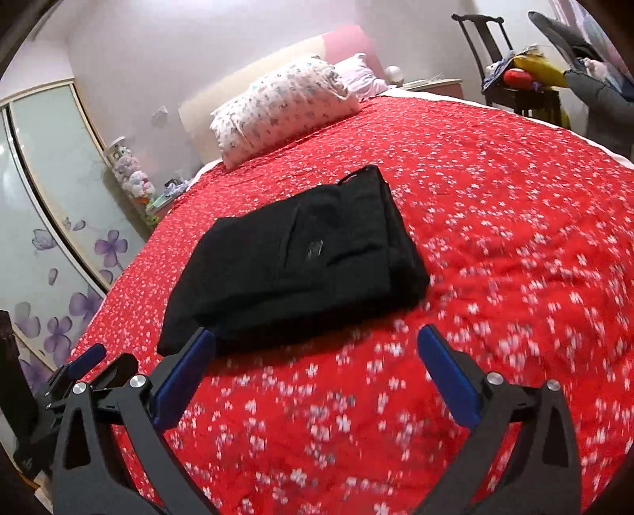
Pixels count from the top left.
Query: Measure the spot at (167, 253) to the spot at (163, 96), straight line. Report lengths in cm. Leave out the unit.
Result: 167.5
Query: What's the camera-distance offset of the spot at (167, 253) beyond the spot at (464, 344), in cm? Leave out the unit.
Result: 45.7
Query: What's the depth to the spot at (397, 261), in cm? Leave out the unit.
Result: 17.7
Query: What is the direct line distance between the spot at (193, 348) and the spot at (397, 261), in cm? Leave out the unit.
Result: 14.7
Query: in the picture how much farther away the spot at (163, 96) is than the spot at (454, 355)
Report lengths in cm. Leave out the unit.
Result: 124.8
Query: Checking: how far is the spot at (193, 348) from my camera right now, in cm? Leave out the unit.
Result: 8.9
